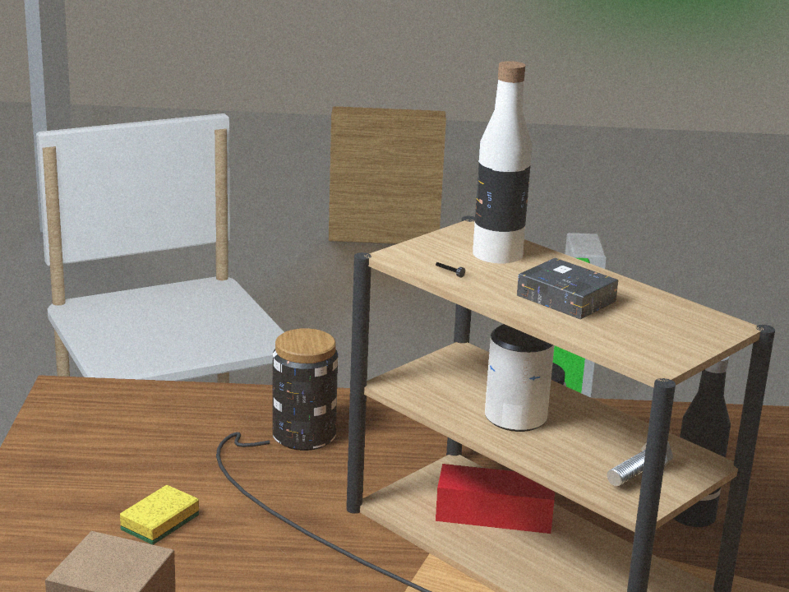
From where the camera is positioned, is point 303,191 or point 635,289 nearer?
point 635,289

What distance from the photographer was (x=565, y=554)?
1694mm

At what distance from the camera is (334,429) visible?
6.347 feet

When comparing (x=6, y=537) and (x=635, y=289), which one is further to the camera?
(x=6, y=537)

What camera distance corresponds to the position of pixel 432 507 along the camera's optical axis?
1778 mm

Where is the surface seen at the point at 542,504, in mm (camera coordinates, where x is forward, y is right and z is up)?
(1718, 183, -257)

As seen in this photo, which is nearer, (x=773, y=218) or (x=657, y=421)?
(x=657, y=421)

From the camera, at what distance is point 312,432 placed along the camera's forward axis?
1.901m

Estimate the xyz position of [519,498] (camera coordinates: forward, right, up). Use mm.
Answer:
(1720, 154, -251)

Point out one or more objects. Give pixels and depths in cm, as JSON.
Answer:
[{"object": "block", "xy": [493, 499], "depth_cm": 172.5}, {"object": "box", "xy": [567, 288], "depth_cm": 151.0}]

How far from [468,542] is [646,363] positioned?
413 millimetres

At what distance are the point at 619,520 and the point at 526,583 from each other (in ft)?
0.703

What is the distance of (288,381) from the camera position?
73.72 inches

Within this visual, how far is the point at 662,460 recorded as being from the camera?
4.593ft

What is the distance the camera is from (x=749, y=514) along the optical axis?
1.815 meters

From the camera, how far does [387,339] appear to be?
13.183ft

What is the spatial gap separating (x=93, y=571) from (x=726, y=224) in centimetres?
384.6

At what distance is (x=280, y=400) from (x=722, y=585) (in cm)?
63.2
